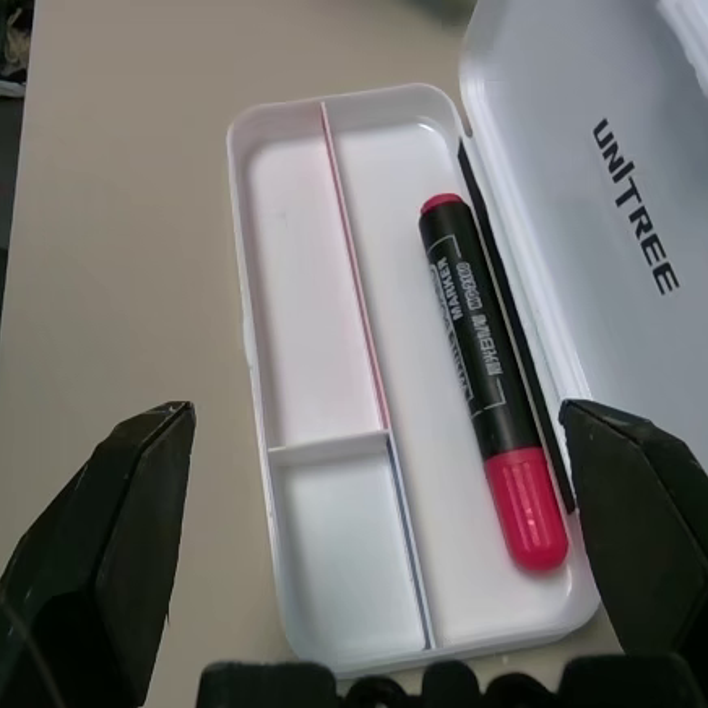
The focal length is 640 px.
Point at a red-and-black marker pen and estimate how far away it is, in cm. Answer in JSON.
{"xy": [479, 343], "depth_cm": 19.5}
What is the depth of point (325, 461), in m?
0.193
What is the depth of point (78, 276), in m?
0.226
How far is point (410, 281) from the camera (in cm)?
21.8
